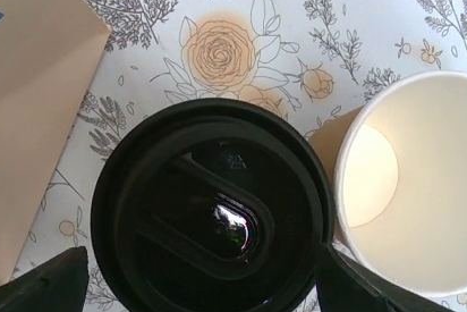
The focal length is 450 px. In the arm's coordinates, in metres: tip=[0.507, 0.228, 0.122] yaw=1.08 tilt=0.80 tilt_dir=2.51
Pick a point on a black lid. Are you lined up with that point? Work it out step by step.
Black lid: at (211, 220)
Going straight down, the gripper lands at: (200, 255)
Error right in the image ~ 0.004 m
Error up in the image ~ 0.011 m
Image right, in the arm's axes = (cos(yaw), sin(yaw)) = (cos(1.08), sin(1.08)) = (0.471, 0.882)
Image up, in the arm's axes = (-sin(yaw), cos(yaw)) = (-0.882, 0.471)
Move = error right * image right + error up * image up = 0.004 * (0.471, 0.882) + 0.011 * (-0.882, 0.471) = (-0.008, 0.009) m
Goal = tip + move = (0.507, 0.228) + (-0.008, 0.009) = (0.499, 0.237) m
Distance to move = sqrt((-0.008)**2 + 0.009**2) = 0.012 m
Lined up (within 0.02 m)? 0.012 < 0.02, so yes
